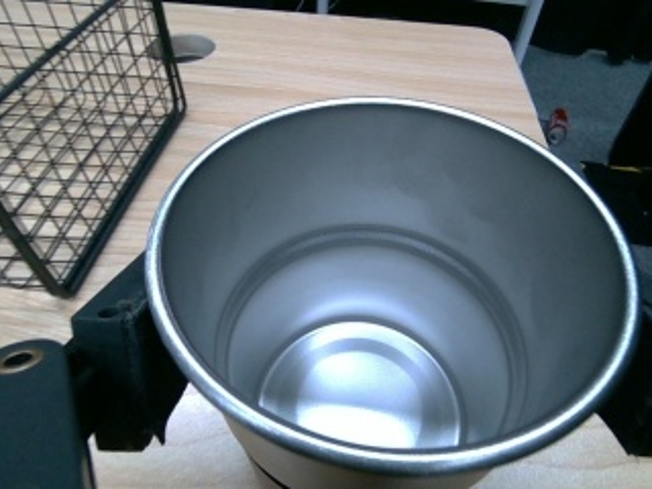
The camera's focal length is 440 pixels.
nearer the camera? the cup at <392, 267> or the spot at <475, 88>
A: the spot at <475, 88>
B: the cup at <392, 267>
B
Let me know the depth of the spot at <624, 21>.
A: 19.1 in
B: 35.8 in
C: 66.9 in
C
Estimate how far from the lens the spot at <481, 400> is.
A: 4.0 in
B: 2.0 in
A
